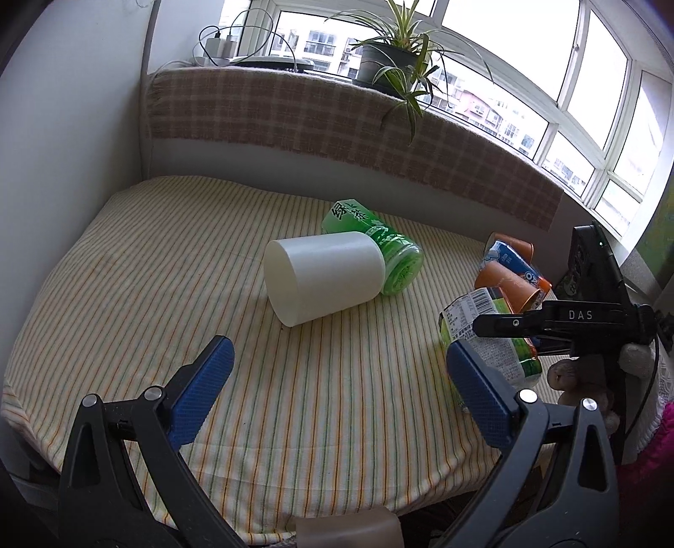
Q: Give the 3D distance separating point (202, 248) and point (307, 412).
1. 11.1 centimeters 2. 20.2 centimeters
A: 2. 20.2 centimeters
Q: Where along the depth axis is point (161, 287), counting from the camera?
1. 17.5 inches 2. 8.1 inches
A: 2. 8.1 inches
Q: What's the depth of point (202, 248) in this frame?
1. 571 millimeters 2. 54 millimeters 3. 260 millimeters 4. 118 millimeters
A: 3. 260 millimeters
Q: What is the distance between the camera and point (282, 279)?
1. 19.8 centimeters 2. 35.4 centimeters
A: 1. 19.8 centimeters
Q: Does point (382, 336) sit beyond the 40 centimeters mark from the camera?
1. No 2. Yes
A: 1. No
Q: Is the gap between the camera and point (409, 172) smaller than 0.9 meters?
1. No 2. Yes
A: 2. Yes
